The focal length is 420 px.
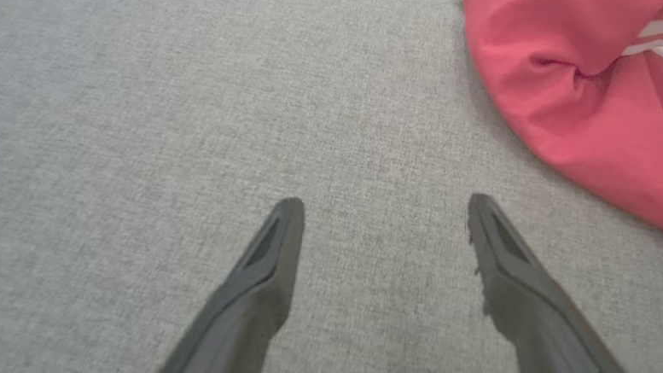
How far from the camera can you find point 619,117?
163 mm

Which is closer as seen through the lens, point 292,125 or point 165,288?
point 165,288

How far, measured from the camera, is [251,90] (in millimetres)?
187

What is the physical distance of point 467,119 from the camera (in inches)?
7.35

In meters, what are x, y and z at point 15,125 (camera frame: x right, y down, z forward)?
(-0.121, -0.024, 0.171)

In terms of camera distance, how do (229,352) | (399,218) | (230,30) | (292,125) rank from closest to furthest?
(229,352), (399,218), (292,125), (230,30)

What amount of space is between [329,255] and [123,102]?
10.8 cm

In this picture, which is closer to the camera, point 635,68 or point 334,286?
point 334,286

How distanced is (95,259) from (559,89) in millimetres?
187

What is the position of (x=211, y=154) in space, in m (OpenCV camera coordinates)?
(-0.046, -0.013, 0.167)

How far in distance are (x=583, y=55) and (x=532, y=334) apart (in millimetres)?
152

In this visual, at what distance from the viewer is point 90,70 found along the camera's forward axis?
0.624 feet

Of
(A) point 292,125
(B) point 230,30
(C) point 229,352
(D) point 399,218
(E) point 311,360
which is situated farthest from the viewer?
(B) point 230,30

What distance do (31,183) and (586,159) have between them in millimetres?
209

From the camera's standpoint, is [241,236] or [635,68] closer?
[241,236]

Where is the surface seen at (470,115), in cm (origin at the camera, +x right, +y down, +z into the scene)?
(6.5, -3.3, 18.8)

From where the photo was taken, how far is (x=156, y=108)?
17.8 cm

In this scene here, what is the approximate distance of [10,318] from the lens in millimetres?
132

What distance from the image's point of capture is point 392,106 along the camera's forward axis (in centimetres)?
18.8

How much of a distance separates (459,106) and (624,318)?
0.363ft

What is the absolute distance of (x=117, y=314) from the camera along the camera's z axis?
0.439ft

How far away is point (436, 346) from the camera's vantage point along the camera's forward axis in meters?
0.131

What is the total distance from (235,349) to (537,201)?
0.449 feet
